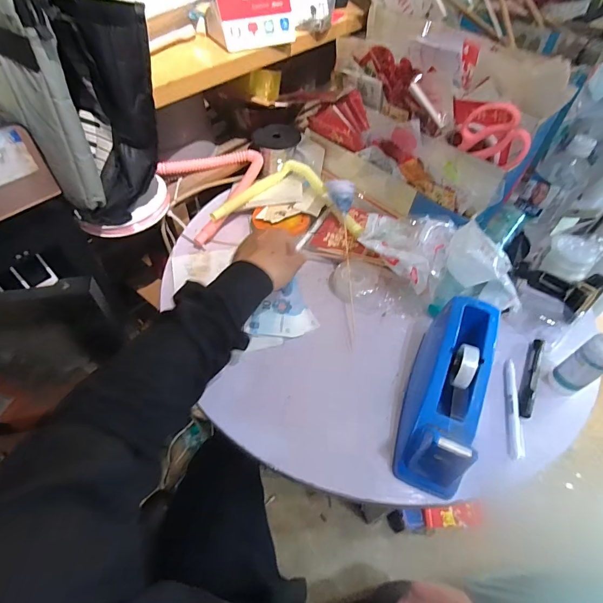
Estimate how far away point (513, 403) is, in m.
0.456
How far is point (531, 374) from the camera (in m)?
0.478
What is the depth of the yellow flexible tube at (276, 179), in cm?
63.4
